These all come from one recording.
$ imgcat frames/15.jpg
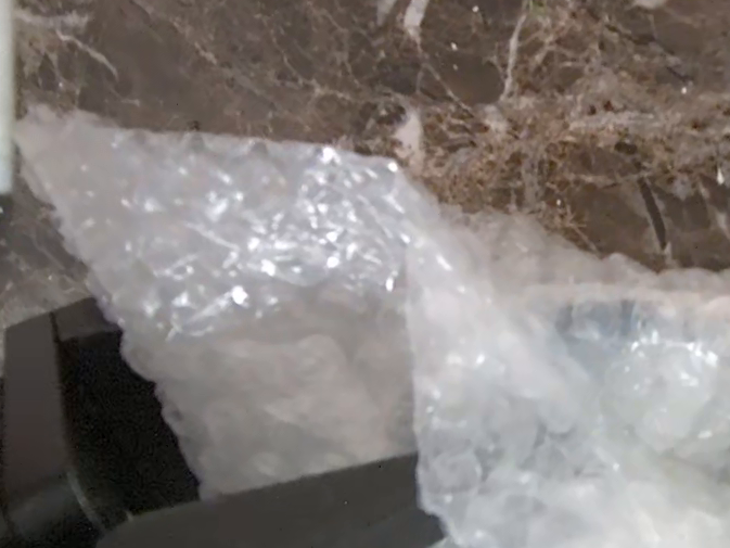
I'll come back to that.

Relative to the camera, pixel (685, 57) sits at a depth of 15.7cm.
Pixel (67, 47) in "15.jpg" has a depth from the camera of 27.0cm.
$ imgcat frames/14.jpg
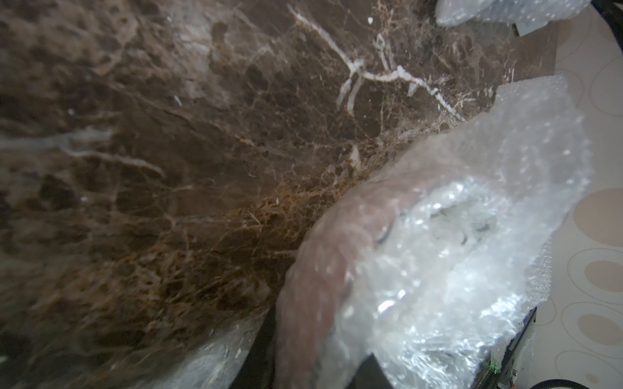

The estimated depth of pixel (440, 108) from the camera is 18.6cm.
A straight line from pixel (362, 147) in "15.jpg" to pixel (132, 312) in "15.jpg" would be 8.6cm long.
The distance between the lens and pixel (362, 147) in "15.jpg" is 21.1cm.
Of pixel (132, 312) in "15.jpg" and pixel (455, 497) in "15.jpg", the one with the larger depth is pixel (132, 312) in "15.jpg".
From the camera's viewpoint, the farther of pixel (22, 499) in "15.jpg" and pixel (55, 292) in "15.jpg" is pixel (55, 292) in "15.jpg".
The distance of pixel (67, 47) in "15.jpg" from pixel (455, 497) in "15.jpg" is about 20.2cm.
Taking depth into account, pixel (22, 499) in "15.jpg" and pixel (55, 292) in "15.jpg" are 16.7cm apart.
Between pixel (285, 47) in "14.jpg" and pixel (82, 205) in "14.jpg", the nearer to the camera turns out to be pixel (82, 205) in "14.jpg".
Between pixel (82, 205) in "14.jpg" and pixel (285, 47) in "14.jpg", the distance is 9.7cm.
